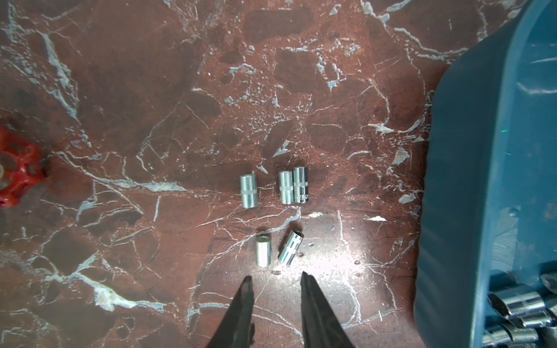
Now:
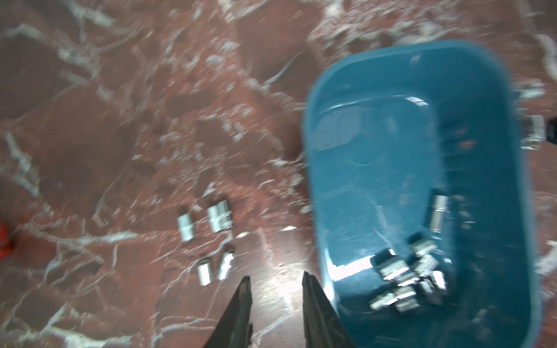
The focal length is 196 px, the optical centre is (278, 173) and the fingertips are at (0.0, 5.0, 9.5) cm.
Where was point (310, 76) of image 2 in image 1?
[455, 9]
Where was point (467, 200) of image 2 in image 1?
out of view
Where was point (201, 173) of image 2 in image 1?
[275, 126]
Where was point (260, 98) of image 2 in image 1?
[372, 33]
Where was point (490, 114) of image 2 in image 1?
out of view
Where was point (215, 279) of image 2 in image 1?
[274, 262]
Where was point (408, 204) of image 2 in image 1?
[552, 219]
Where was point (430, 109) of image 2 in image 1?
out of view
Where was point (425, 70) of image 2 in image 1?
out of view
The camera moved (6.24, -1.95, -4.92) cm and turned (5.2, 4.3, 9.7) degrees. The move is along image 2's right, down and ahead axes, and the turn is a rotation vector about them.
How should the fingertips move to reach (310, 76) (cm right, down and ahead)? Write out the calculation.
In image 1: (455, 9)
Lens distortion: small
With the camera's turn undone = (455, 9) rotated by (-5.2, -4.3, -9.7) degrees = (395, 22)
Disparity in x = 395 − 310 = 85 px
Pixels from centre = 395 − 278 = 117 px
Depth = (focal length × move right − pixels from centre × move ahead) / disparity = (196 × 6.24 − 117 × (-4.92)) / 85 = (1223.04 − (-575.64)) / 85 = 1798.68 / 85 = 21.2 cm
Right of the camera ≈ 3.5 cm
Down from the camera ≈ -9.9 cm
Offset = (right, down, depth) − fingertips = (3.5, -9.9, 21.2) − (0.0, 5.0, 9.5) = (3.5, -14.9, 11.7) cm
Between the fingers? no
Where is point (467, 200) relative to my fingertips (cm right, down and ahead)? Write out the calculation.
In image 1: out of view, so can't triangulate
Depth ≈ 19.0 cm
Right of the camera = (x − centre x) × depth / focal length = (467 − 278) × 19.0 / 196 = 18.3 cm
Down from the camera = (y − centre y) × depth / focal length = (200 − 173) × 19.0 / 196 = 2.6 cm
Offset = (right, down, depth) − fingertips = (18.3, 2.6, 19.0) − (0.0, 5.0, 9.5) = (18.3, -2.4, 9.5) cm
Between the fingers? no
